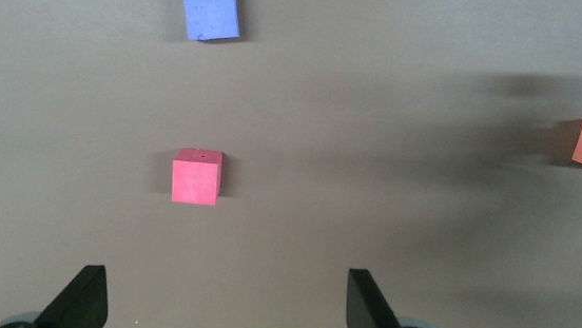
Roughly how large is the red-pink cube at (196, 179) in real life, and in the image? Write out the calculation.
True size ≈ 7.7 cm
Opposite edges: (194, 202), (199, 149)
Apparent size = √((199 − 194)² + (202 − 149)²) = 53 px
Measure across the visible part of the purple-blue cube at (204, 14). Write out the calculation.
True size ≈ 6.1 cm
Opposite edges: (186, 17), (236, 11)
Apparent size = √((236 − 186)² + (17 − 11)²) = 50 px
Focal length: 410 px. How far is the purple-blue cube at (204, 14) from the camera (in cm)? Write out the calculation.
Depth = focal length × true size ÷ apparent size = 410 × 6.1 ÷ 50 = 50.0 cm
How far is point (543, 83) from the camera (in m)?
0.56
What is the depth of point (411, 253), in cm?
62.5
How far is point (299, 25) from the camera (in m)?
0.55
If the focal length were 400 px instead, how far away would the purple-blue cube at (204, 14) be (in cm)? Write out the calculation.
Depth = focal length × true size ÷ apparent size = 400 × 6.1 ÷ 50 = 48.8 cm
